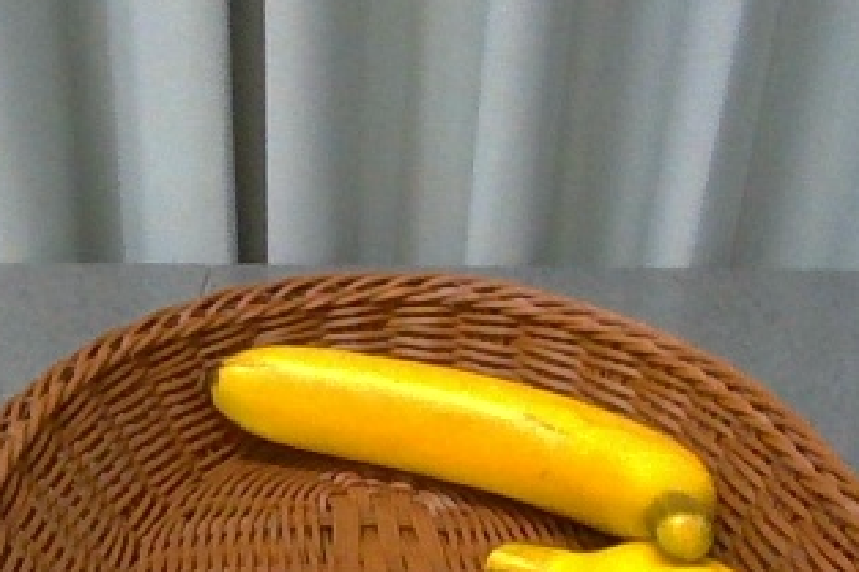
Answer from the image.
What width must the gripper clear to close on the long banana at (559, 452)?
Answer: 0.037 meters
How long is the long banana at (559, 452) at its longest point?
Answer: 0.172 meters
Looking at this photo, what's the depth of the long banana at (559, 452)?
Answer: 0.352 meters
